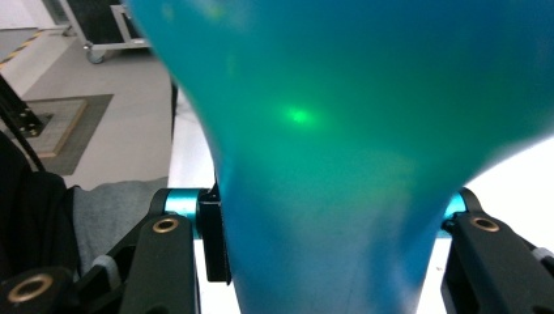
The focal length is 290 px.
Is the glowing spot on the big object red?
No, the glowing spot is green.
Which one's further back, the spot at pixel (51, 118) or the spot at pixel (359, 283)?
spot at pixel (51, 118)
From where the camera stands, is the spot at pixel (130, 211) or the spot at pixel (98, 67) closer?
spot at pixel (130, 211)
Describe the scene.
A large, smooth blue-green object fills the middle of the view, with a bright green spot on it, between the black jaws of a gripper. Behind it is a bright white surface. On the left there is a grey floor with a dark mat and a wheeled cart, and part of someone in grey and black clothing.
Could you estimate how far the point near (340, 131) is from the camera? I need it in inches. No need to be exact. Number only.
2
